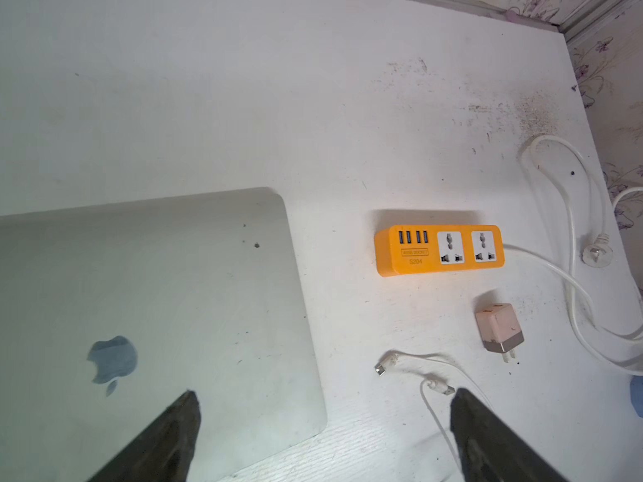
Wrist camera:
Not the length, the width: how wide is the orange power strip @ [414, 248]?
1.9 inches.

How far off is the orange power strip @ [414, 248] from whoever took this picture?
11.6 inches.

